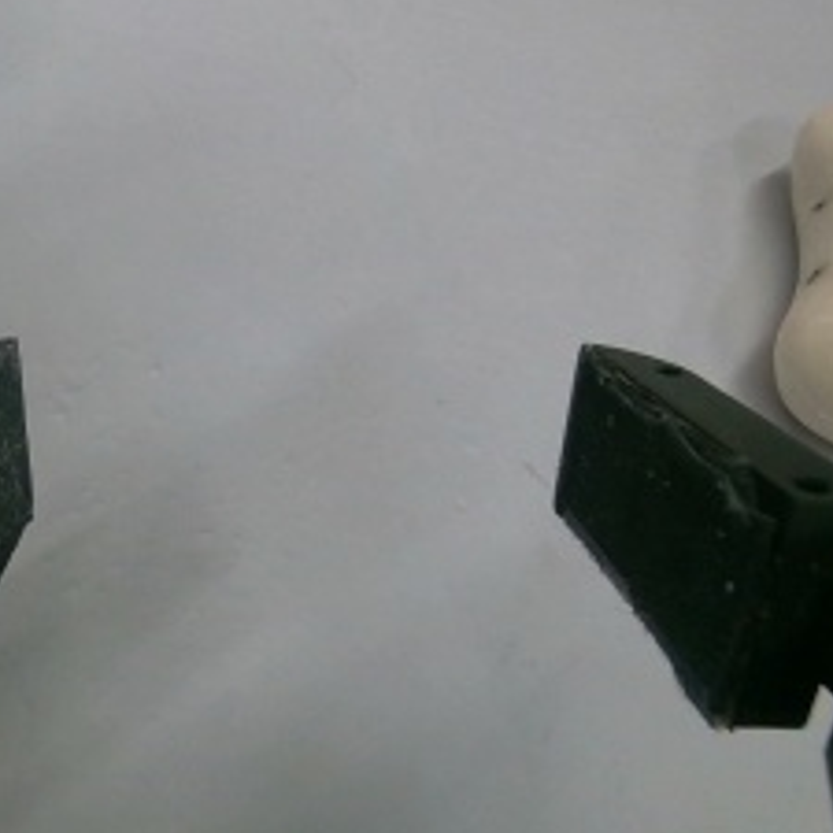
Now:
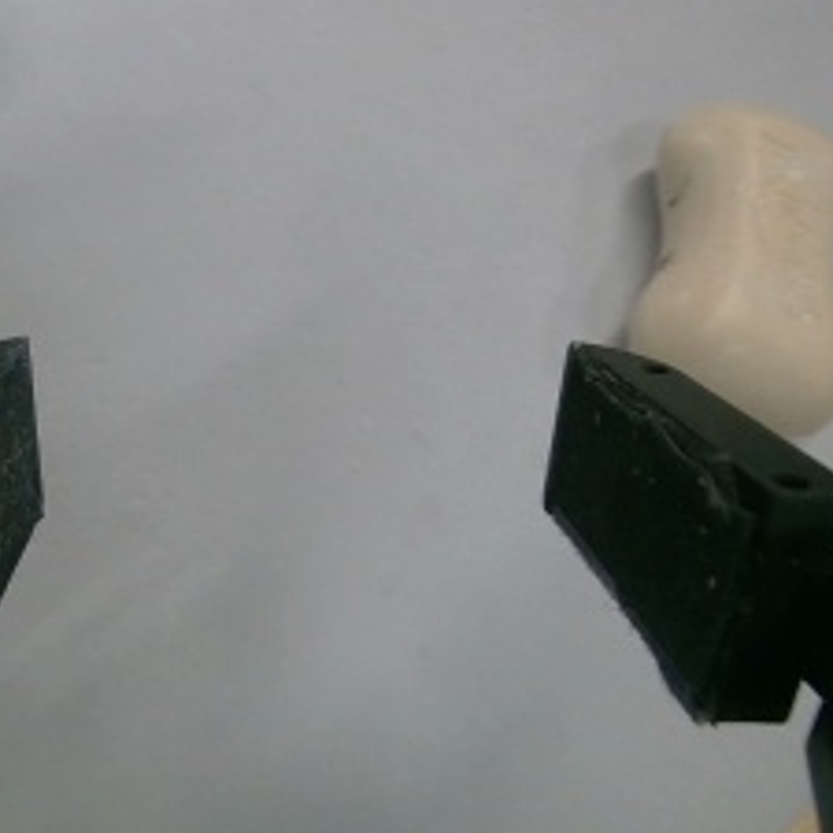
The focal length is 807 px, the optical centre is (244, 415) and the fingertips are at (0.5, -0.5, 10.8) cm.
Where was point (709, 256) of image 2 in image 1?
out of view
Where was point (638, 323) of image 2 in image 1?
[788, 345]
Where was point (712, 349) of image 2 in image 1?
out of view
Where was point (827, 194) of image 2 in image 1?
out of view
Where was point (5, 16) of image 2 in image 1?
out of view
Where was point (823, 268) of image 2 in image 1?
out of view
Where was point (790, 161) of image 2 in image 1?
out of view
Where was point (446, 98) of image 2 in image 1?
[546, 83]
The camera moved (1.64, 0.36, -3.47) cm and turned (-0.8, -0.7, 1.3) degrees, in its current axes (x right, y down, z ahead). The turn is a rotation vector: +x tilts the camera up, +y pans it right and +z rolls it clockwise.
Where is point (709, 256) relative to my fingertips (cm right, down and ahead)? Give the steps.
In image 1: out of view, so can't triangulate
Estimated depth ~ 19.1 cm
Right of the camera = (x - centre x) * depth / focal length = (709 - 244) * 19.1 / 807 = 11.0 cm
Down from the camera = (y - centre y) * depth / focal length = (256 - 415) * 19.1 / 807 = -3.8 cm
Offset = (right, down, depth) - fingertips = (11.0, -3.8, 19.1) - (0.5, -0.5, 10.8) = (10.5, -3.3, 8.3) cm
Between the fingers? no
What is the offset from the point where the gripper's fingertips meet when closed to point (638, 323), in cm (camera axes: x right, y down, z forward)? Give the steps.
In image 1: (788, 345)
Lens distortion: small
With the camera's turn undone = (788, 345) rotated by (0.8, 0.7, -1.3) degrees = (801, 320)
Shift in x = 801 - 638 = 163 px
Pixels from centre = 801 - 244 = 557 px
Depth = (focal length * move right - pixels from centre * move ahead) / shift = (807 * 1.64 - 557 * (-3.47)) / 163 = (1323.48 - (-1932.79)) / 163 = 3256.27 / 163 = 20.0 cm
Right of the camera = (x - centre x) * depth / focal length = (638 - 244) * 20.0 / 807 = 9.8 cm
Down from the camera = (y - centre y) * depth / focal length = (323 - 415) * 20.0 / 807 = -2.3 cm
Offset = (right, down, depth) - fingertips = (9.8, -2.3, 20.0) - (0.5, -0.5, 10.8) = (9.3, -1.8, 9.2) cm
Between the fingers? no
